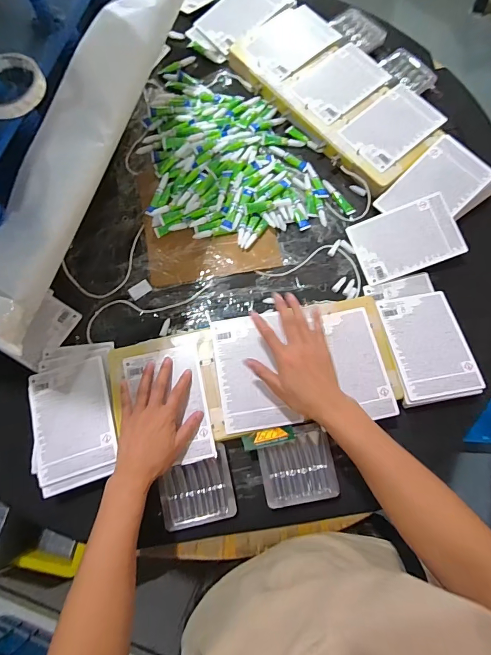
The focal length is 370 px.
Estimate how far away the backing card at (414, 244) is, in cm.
64.6
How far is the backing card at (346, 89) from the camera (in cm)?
71.0
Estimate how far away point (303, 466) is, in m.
0.541
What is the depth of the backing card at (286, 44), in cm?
75.8
